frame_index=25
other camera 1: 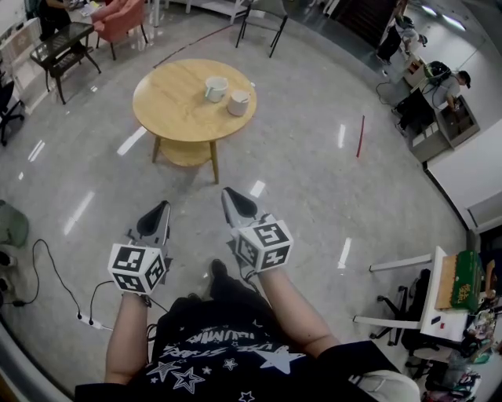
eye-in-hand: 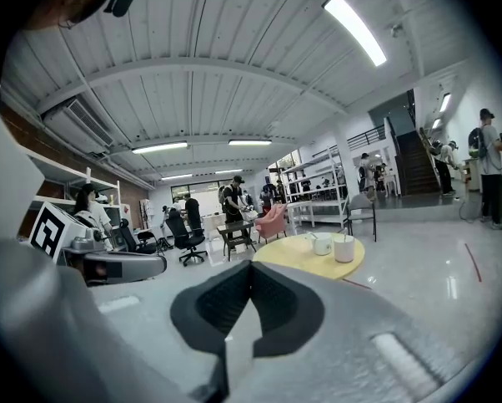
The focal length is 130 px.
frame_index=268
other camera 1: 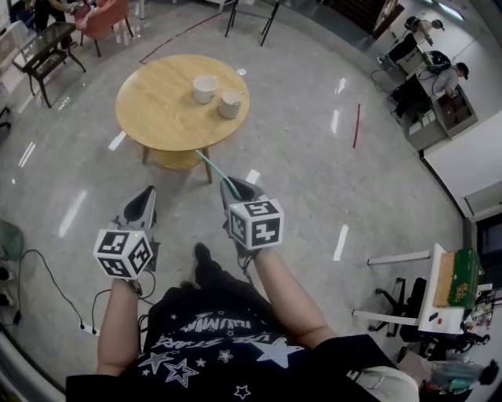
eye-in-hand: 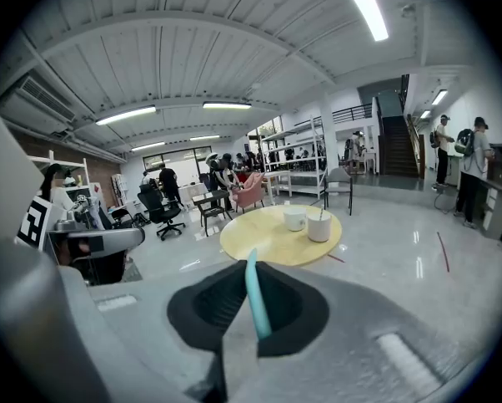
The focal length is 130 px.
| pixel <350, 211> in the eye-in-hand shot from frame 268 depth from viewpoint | 2.1 meters |
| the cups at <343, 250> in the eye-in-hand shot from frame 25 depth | 0.4 meters |
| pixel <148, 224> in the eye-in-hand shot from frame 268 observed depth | 3.3 meters |
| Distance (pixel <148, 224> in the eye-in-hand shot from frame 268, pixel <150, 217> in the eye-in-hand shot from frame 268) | 1.7 meters |
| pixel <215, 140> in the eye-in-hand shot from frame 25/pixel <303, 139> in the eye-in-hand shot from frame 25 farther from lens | Pixel <303, 139> in the eye-in-hand shot from frame 25 |
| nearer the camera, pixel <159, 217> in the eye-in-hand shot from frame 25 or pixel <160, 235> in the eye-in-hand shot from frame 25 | Pixel <160, 235> in the eye-in-hand shot from frame 25 |
